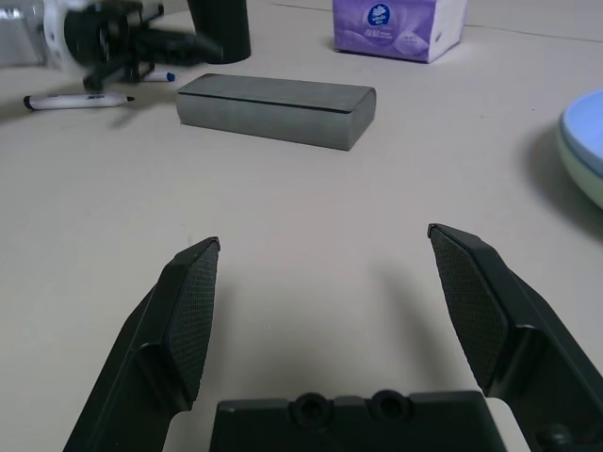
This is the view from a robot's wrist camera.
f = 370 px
- camera-nearest of the spot at [323, 52] and the spot at [427, 416]: the spot at [427, 416]
- depth reading for the spot at [443, 355]: 137 mm
- distance from camera to the spot at [128, 208]: 230 mm
